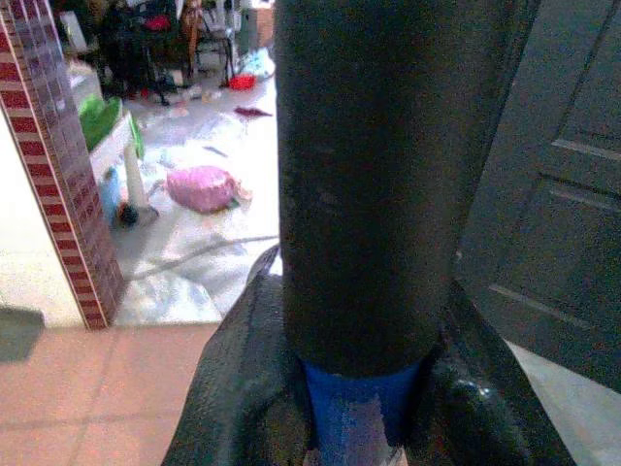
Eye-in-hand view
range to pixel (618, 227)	826 mm
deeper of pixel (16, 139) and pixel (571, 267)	Pixel (571, 267)
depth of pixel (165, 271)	1224 mm
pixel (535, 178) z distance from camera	868 mm
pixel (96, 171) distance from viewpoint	1060 mm
